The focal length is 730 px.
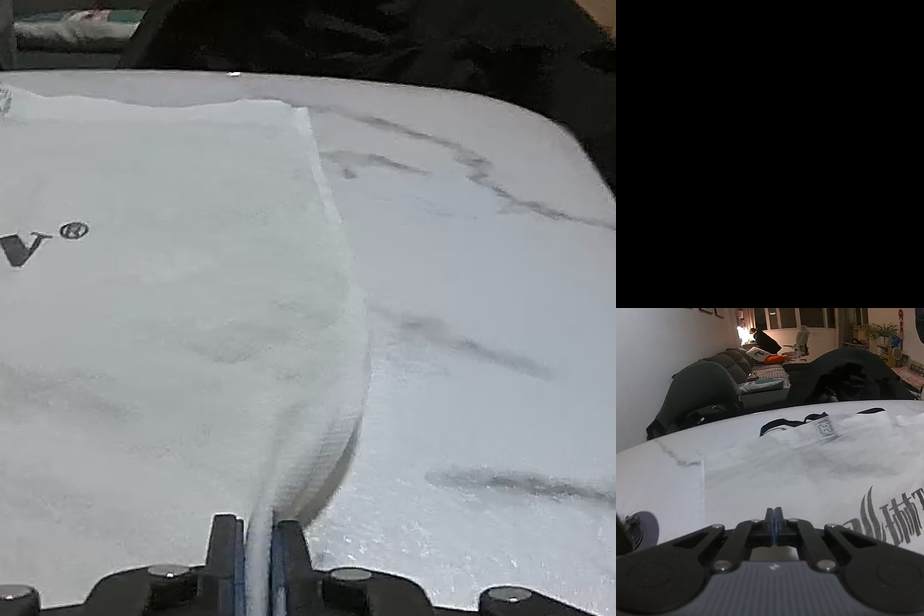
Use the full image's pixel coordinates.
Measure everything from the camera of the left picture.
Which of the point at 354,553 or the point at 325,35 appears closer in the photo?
the point at 354,553

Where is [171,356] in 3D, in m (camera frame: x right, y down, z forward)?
(-0.039, 0.014, 0.206)

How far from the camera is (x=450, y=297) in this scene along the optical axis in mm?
267

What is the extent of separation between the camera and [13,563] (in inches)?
5.39

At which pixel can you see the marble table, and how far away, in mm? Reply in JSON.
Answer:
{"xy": [521, 313], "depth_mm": 263}

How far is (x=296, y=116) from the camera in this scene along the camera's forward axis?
0.377m

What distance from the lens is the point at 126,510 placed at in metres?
0.152

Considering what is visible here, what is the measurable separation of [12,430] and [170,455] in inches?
1.57

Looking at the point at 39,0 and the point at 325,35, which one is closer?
the point at 325,35

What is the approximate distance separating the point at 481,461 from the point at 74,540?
0.372 ft

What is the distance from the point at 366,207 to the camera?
1.045 ft

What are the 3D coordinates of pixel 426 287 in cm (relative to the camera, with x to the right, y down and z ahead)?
(4.4, -0.8, 27.1)

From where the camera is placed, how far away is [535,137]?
1.362 feet

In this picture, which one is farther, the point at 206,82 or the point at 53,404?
the point at 206,82

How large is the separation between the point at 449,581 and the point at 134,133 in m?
0.235

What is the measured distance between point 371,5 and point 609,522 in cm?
68.5

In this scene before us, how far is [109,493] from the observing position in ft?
0.511

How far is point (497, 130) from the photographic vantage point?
41.9 centimetres
